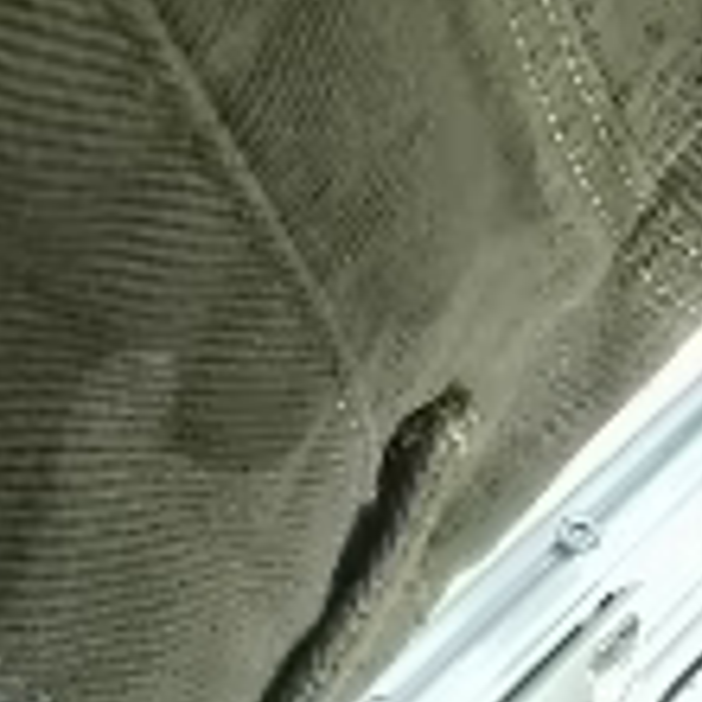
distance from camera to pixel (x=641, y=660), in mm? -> 456 millimetres
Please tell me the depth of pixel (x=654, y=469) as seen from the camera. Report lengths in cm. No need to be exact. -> 41 centimetres
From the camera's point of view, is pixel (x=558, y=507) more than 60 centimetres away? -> no
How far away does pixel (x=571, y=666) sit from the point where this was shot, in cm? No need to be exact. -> 41 centimetres
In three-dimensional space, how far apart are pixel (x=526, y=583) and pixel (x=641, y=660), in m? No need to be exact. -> 0.08 metres
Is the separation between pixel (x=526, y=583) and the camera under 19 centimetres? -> no
